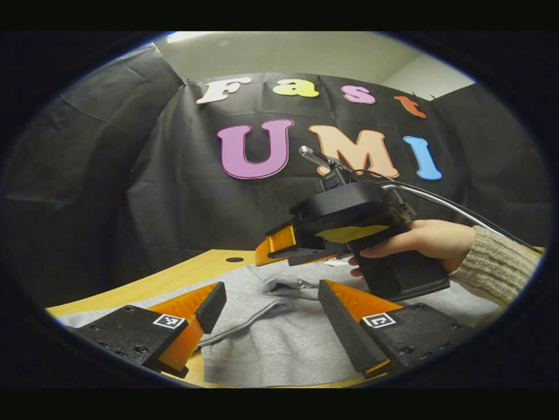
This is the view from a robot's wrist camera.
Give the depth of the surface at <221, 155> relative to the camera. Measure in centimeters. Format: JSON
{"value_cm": 69.4}
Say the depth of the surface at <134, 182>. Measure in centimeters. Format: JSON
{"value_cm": 64.8}
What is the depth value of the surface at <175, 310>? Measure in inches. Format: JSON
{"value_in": 3.2}
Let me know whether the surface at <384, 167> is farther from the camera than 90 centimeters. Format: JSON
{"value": false}
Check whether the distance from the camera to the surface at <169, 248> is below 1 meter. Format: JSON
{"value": true}
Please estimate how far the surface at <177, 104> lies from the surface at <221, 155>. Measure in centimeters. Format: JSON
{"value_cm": 45.4}
